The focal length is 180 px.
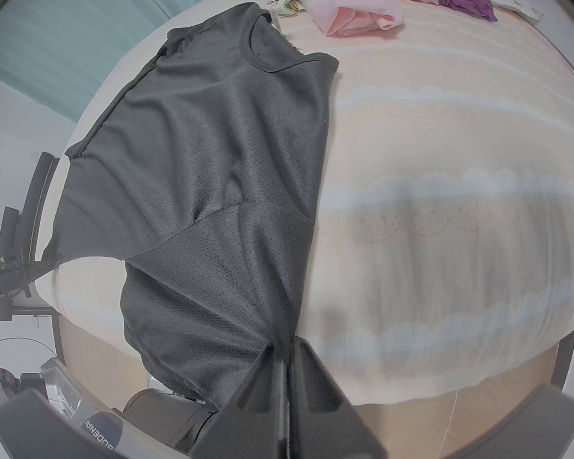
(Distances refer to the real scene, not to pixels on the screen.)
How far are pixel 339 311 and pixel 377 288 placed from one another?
22 mm

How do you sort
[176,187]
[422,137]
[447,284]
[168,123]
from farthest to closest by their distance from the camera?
[168,123]
[176,187]
[422,137]
[447,284]

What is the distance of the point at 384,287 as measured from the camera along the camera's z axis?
8.2 centimetres

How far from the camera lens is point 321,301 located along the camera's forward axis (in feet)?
0.289

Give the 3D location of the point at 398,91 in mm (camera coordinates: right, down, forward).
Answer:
(81, -102, 105)

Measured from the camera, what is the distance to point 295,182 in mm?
98

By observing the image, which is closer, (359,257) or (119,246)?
(359,257)

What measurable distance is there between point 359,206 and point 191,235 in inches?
3.93

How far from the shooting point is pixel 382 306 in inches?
3.16

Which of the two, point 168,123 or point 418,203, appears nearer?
point 418,203

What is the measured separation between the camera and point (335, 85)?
0.390 feet

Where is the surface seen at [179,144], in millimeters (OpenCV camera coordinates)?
(-82, -66, 124)

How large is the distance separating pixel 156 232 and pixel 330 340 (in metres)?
0.134

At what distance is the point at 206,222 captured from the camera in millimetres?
106

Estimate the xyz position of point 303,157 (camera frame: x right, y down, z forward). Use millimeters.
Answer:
(9, -41, 102)

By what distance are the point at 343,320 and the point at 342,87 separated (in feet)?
0.510

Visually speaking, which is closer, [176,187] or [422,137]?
[422,137]

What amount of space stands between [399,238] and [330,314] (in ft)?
0.171

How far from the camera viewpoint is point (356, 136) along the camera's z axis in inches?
4.11

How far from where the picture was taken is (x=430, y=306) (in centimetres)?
7.4

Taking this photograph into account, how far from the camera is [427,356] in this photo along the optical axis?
0.226 ft

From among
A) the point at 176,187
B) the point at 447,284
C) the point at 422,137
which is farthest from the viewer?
the point at 176,187

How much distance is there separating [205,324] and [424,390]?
0.135 m
